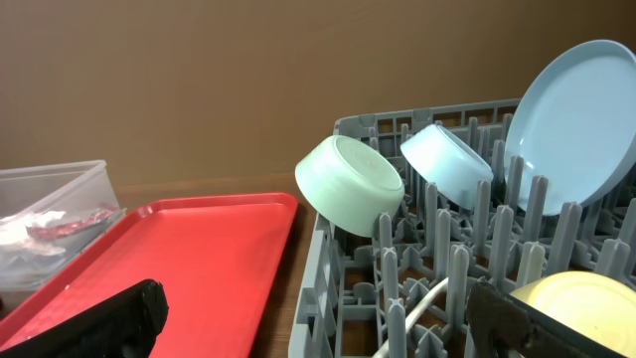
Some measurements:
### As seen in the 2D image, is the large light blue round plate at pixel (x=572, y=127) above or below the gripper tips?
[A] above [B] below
A

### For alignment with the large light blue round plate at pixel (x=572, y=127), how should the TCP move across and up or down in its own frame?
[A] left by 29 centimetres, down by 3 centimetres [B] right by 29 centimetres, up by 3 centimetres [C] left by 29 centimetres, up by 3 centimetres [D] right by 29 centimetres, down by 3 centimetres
D

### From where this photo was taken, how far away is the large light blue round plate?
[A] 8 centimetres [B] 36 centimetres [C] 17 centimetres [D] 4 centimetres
B

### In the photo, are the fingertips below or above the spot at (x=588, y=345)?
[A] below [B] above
B

